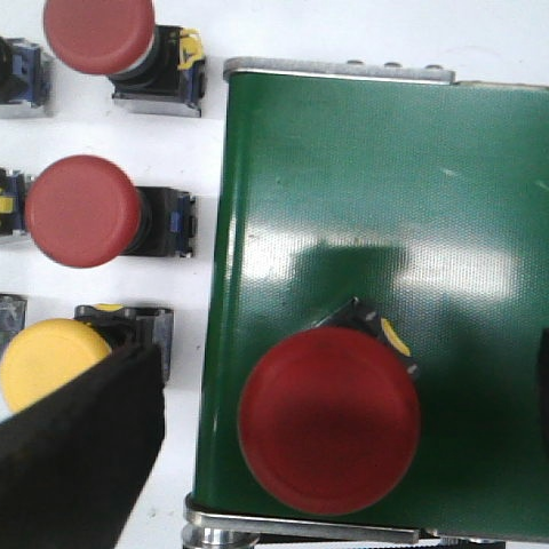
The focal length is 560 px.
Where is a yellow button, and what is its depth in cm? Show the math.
Location: (56, 349)
Opposite edges: (0, 385), (89, 328)
Size in the image = sqrt((89 - 0)**2 + (385 - 328)**2) = 106 px
True size ~ 3.4 cm
Distance = focal length * true size / size in the image = 560 * 3.4 / 106 = 18.0 cm
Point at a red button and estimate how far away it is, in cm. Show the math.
Location: (328, 414)
Opposite edges: (328, 327), (328, 514)
Size in the image = 514 - 327 = 187 px
True size ~ 3.8 cm
Distance = focal length * true size / size in the image = 560 * 3.8 / 187 = 11.4 cm
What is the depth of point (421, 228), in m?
0.19
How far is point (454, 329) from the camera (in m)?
0.19
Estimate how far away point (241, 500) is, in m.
0.19
